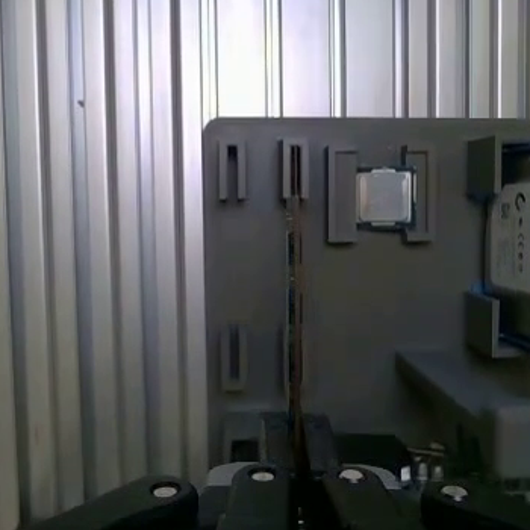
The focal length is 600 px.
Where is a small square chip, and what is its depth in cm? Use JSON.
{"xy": [383, 196], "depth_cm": 35.4}
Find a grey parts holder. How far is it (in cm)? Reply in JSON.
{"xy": [371, 315], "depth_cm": 36.6}
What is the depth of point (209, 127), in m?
0.356
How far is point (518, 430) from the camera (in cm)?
23.4
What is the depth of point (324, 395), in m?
0.367
